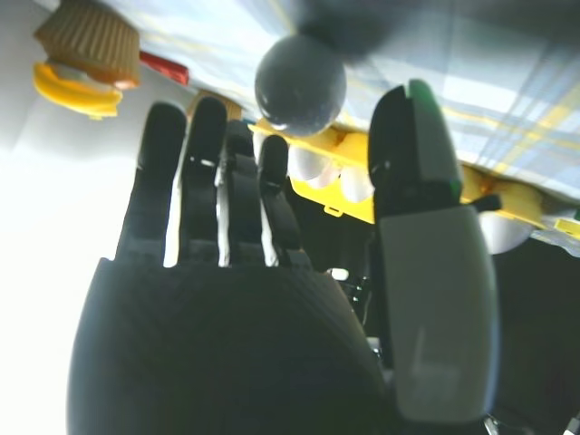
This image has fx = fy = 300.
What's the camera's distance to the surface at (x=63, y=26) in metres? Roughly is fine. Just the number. 0.20
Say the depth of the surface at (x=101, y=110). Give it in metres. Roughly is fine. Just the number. 0.24
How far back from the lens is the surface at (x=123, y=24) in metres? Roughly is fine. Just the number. 0.22
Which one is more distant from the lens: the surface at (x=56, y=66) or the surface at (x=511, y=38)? surface at (x=56, y=66)
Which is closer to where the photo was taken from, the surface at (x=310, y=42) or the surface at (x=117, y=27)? surface at (x=310, y=42)
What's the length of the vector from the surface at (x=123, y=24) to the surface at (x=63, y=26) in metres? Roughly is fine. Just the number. 0.04
